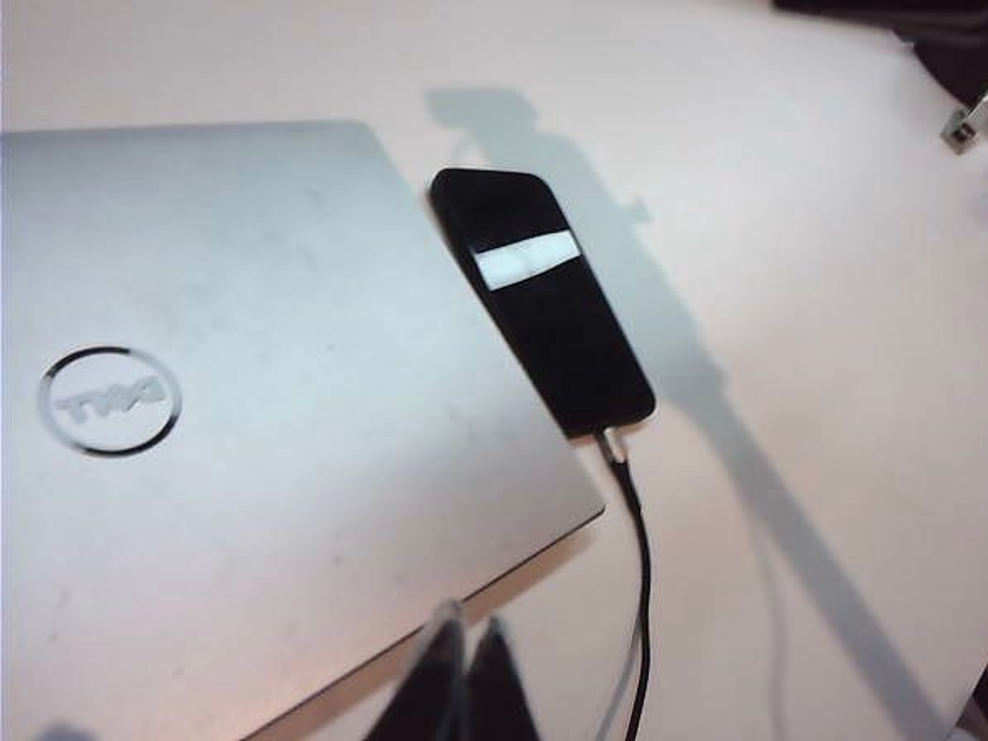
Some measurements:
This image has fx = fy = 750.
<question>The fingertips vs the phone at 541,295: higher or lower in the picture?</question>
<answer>lower</answer>
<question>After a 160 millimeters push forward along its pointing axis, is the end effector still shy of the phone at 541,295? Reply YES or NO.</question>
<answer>YES</answer>
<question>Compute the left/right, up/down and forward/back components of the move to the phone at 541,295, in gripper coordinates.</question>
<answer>right by 5 millimeters, then down by 89 millimeters, then forward by 295 millimeters</answer>
